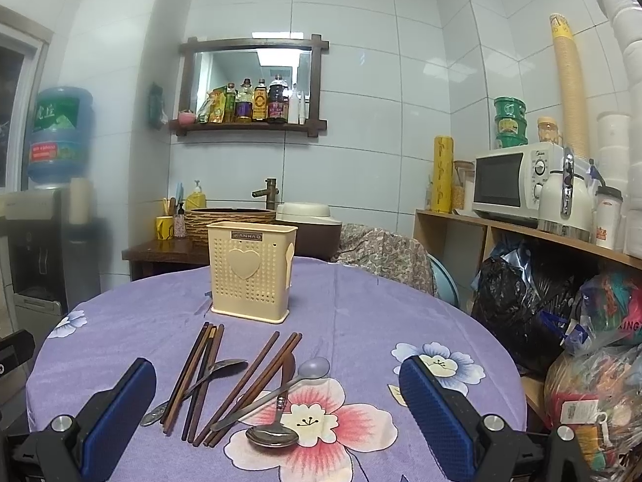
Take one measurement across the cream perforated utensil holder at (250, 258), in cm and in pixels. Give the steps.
Actual size ≈ 13.5 cm
Edges: (210, 267), (290, 275)
Size in the image = √((290 − 210)² + (275 − 267)²) = 80 px
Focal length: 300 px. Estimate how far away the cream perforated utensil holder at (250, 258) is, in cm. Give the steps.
Depth = focal length × actual size ÷ size in the image = 300 × 13.5 ÷ 80 = 50.6 cm
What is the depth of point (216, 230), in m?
0.48
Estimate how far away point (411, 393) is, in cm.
9.6
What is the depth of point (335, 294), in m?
0.64
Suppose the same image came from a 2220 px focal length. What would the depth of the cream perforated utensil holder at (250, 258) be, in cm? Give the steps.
Depth = focal length × actual size ÷ size in the image = 2220 × 13.5 ÷ 80 = 374.6 cm
